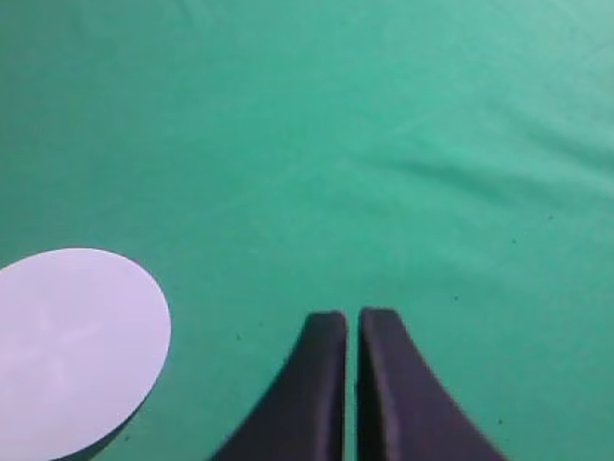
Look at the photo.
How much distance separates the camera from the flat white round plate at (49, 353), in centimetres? 38.5 centimetres
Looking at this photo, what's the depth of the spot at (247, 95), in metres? 0.482 metres
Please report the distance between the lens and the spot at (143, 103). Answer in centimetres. 49.6 centimetres
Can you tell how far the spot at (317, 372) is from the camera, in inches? 3.8 inches
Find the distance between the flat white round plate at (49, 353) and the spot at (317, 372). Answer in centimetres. 32.0 centimetres
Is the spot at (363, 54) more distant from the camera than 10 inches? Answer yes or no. Yes
